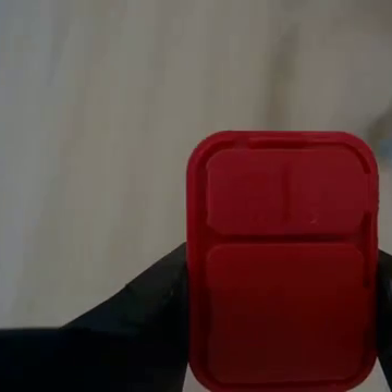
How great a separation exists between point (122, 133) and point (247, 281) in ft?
1.063

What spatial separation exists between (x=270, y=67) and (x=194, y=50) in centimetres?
8.0

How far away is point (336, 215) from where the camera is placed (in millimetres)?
80

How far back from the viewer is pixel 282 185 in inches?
3.24

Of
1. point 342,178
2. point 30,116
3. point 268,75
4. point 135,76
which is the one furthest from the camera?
point 30,116

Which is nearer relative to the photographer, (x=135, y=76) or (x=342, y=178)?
(x=342, y=178)

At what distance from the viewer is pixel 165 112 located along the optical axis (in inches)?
14.60

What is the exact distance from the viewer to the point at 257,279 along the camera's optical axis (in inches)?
3.29

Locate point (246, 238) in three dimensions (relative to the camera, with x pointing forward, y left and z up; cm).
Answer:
(8.5, -1.2, -1.0)

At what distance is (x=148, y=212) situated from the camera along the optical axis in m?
0.375

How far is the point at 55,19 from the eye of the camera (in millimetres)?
400

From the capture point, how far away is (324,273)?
81mm

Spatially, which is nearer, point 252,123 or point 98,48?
point 252,123

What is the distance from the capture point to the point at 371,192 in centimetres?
8.0

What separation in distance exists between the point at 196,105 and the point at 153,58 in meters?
0.068

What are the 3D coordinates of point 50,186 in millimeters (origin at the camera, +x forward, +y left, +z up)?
(405, 153, 10)

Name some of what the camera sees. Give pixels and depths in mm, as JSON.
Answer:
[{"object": "red lid", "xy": [197, 273], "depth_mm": 87}]

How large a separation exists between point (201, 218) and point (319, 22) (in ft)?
1.044
